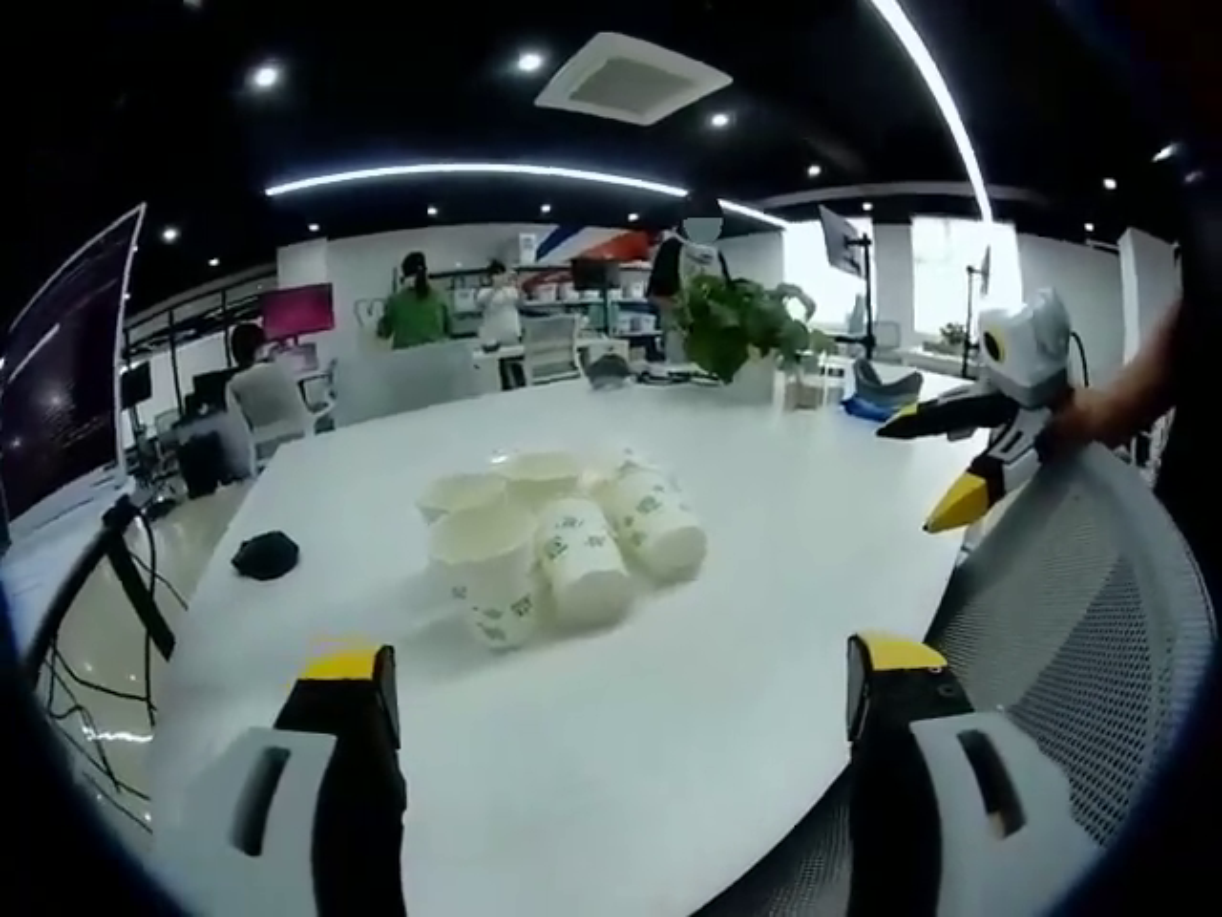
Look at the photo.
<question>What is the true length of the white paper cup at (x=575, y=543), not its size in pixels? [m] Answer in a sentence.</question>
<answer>The true length of the white paper cup at (x=575, y=543), not its pixel size, is 0.097 meters.</answer>
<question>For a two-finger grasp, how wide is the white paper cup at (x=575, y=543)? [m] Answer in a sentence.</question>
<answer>The white paper cup at (x=575, y=543) is roughly 0.052 meters across.</answer>
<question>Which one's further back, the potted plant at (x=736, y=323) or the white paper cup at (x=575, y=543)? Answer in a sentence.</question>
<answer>Between the potted plant at (x=736, y=323) and the white paper cup at (x=575, y=543), the one lying at greater depth is the potted plant.</answer>
